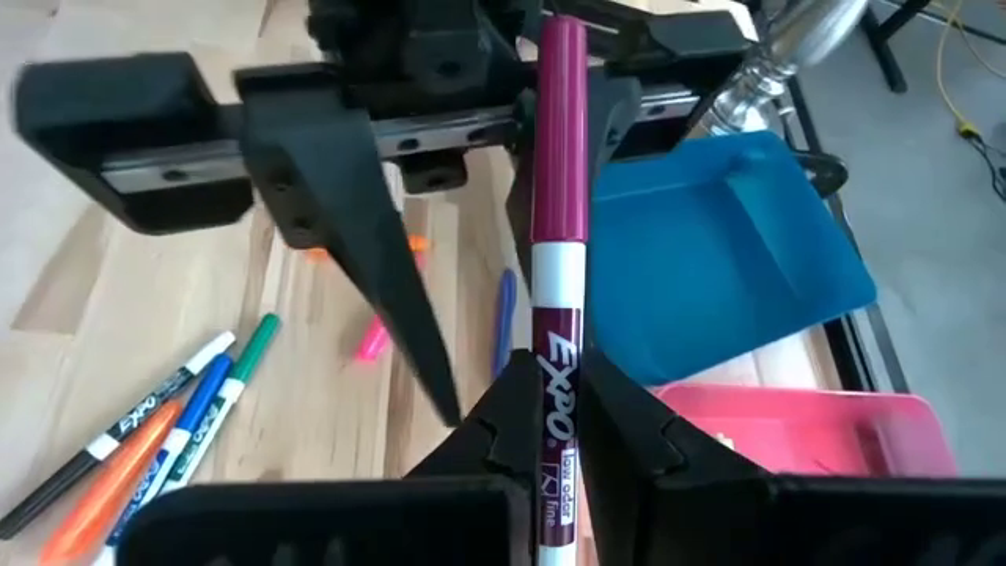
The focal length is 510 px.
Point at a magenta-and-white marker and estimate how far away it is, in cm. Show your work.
Position in the image: (560, 117)
Endpoints: (532, 290), (584, 291)
Apparent size = √((584 - 532)² + (291 - 290)²) = 52 px
Real size ≈ 1.1 cm
Distance = focal length × real size / apparent size = 510 × 1.1 / 52 = 10.8 cm
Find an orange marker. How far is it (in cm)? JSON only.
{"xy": [74, 541], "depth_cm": 25.2}
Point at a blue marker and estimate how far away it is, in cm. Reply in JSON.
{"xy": [205, 393], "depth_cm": 29.4}
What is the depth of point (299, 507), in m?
0.035
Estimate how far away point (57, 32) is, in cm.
37.0
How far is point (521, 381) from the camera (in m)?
0.088
